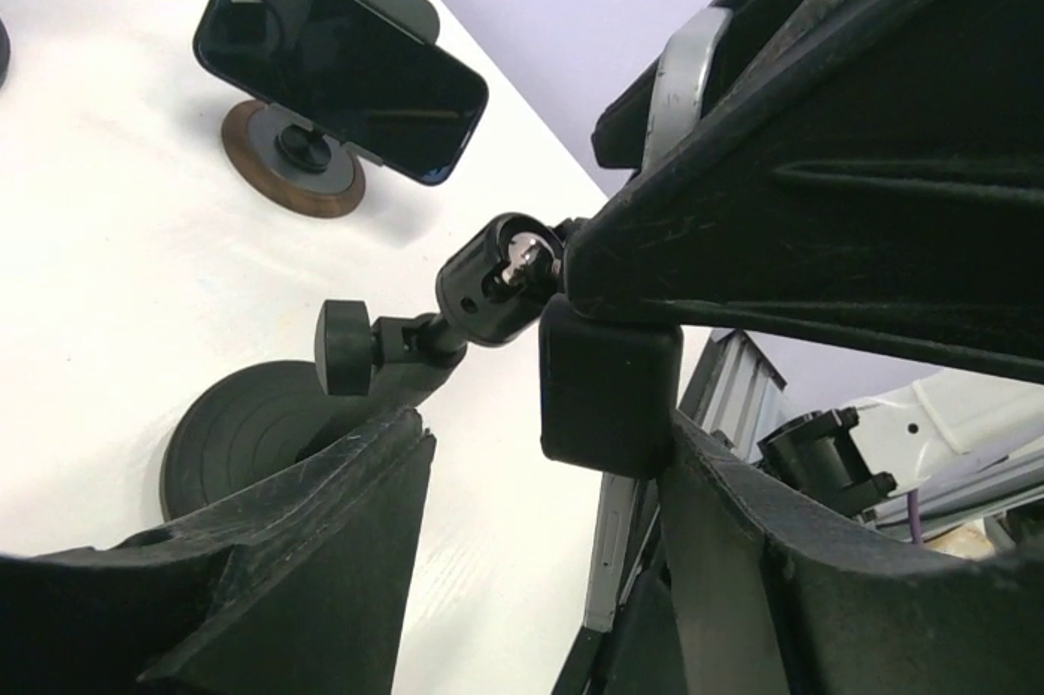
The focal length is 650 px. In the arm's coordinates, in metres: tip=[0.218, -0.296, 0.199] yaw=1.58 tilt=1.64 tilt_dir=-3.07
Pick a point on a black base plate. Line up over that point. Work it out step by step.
Black base plate: at (249, 427)
Going straight down, the gripper lands at: (231, 643)
Gap right in the picture: about -0.028 m (measured parallel to the ground, though from here the point appears right of the landing spot)
Gap up in the picture: about 0.084 m
Picture right, in the arm's axes = (cos(yaw), sin(yaw)) = (cos(1.58), sin(1.58)) = (-0.009, 1.000)
Picture up, in the arm's axes = (-sin(yaw), cos(yaw)) = (-1.000, -0.009)
Move = gap right * picture right + gap up * picture up = -0.028 * (-0.009, 1.000) + 0.084 * (-1.000, -0.009) = (-0.084, -0.029) m
Goal = tip + move = (0.218, -0.296) + (-0.084, -0.029) = (0.134, -0.325) m
Length of the move = sqrt((-0.084)^2 + (-0.029)^2) = 0.089 m
Already lined up (within 0.02 m)? 0.089 >= 0.02, so no
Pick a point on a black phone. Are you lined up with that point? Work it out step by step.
Black phone: at (297, 45)
Going straight down, the gripper lands at: (231, 643)
Gap right in the picture: about -0.095 m (measured parallel to the ground, though from here the point appears right of the landing spot)
Gap up in the picture: about 0.257 m
Picture right, in the arm's axes = (cos(yaw), sin(yaw)) = (cos(1.58), sin(1.58)) = (-0.009, 1.000)
Picture up, in the arm's axes = (-sin(yaw), cos(yaw)) = (-1.000, -0.009)
Move = gap right * picture right + gap up * picture up = -0.095 * (-0.009, 1.000) + 0.257 * (-1.000, -0.009) = (-0.256, -0.097) m
Goal = tip + move = (0.218, -0.296) + (-0.256, -0.097) = (-0.038, -0.393) m
Length of the move = sqrt((-0.256)^2 + (-0.097)^2) = 0.274 m
Lined up (within 0.02 m)? 0.274 >= 0.02, so no
